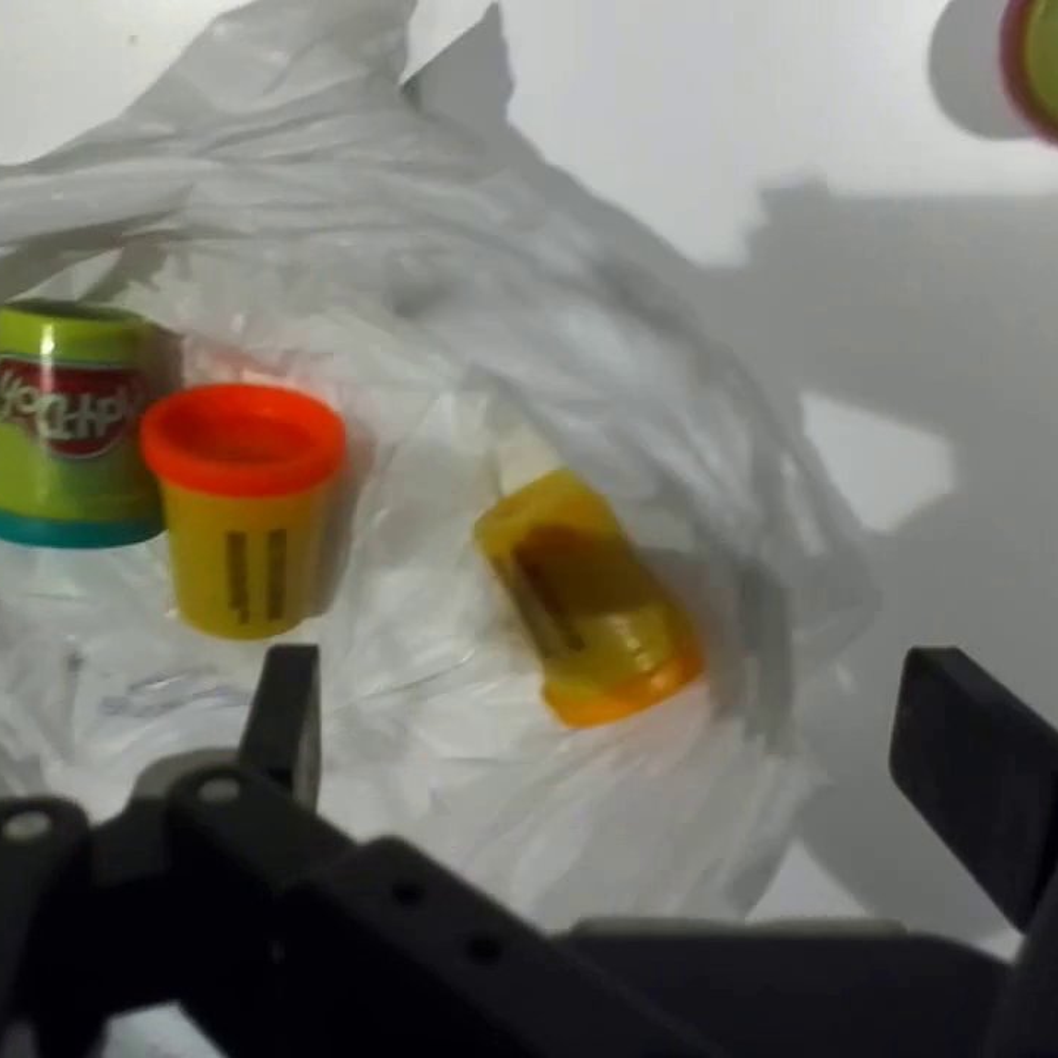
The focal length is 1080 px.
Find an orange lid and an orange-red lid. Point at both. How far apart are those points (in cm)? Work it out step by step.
Orange lid: at (628, 692), depth ≈ 26.4 cm
Orange-red lid: at (244, 463), depth ≈ 25.8 cm
Offset in the image plane ≈ 10.8 cm
Depth offset = 26.4 − 25.8 = 0.6 cm
Straight-line distance = √(offset in the image plane² + depth offset²) = √(10.8² + 0.6²) = 10.8 cm
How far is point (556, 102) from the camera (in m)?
0.257
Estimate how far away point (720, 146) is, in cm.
25.7
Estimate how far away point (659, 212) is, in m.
0.264
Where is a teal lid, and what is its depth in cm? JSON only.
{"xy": [62, 529], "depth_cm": 26.5}
